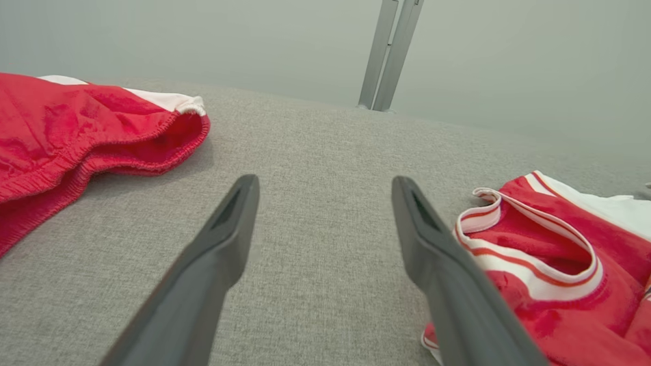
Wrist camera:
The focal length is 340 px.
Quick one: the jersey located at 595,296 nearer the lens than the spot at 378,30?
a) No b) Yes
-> b
